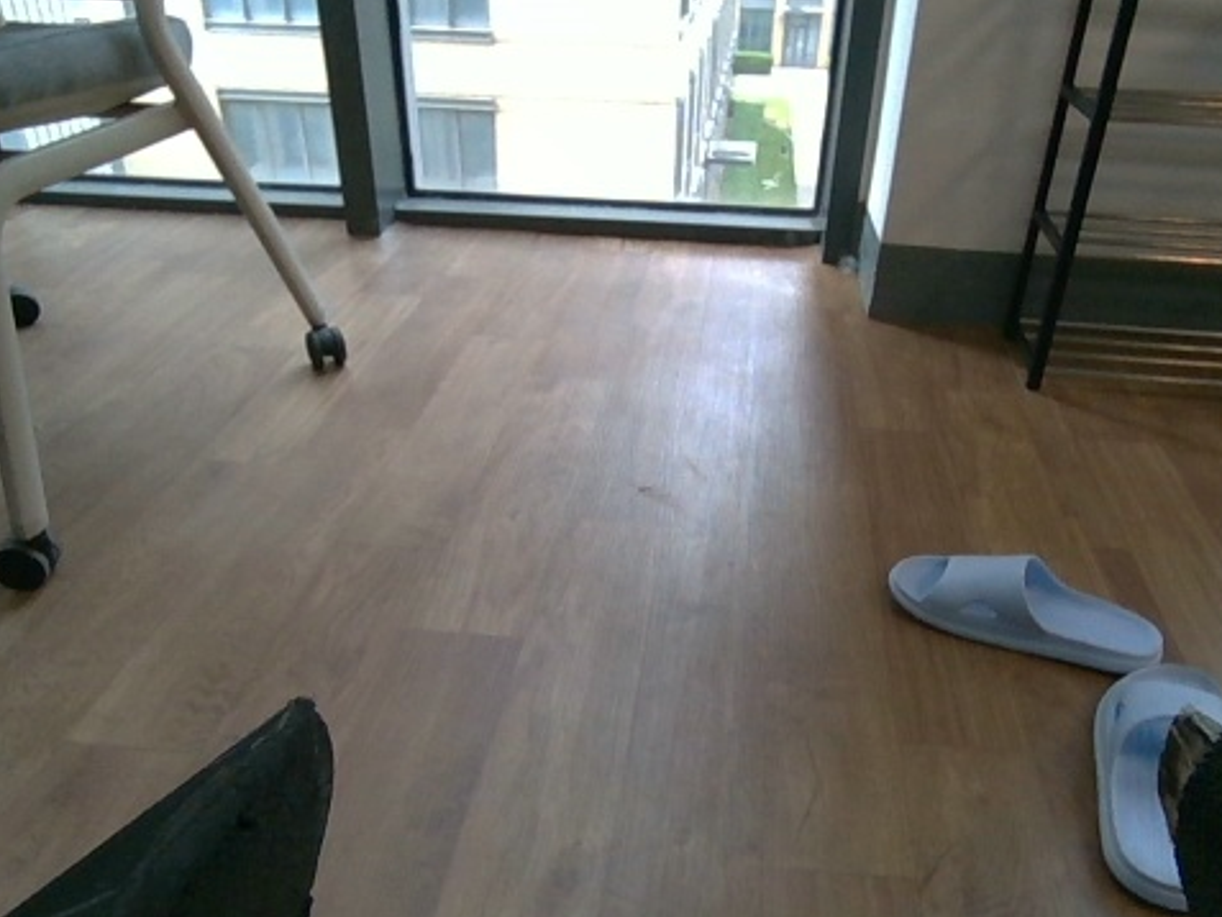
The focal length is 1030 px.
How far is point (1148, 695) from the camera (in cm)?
78.5
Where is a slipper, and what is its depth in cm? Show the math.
Position in the image: (990, 598)
Endpoints: (893, 572), (1162, 635)
Apparent size = √((1162 - 893)² + (635 - 572)²) = 276 px
True size ≈ 22.7 cm
Depth = focal length · true size / apparent size = 1030 · 22.7 / 276 = 84.7 cm
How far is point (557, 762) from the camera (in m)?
0.750
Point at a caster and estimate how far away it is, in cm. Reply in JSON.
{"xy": [21, 564], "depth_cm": 91.1}
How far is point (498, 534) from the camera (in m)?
0.999
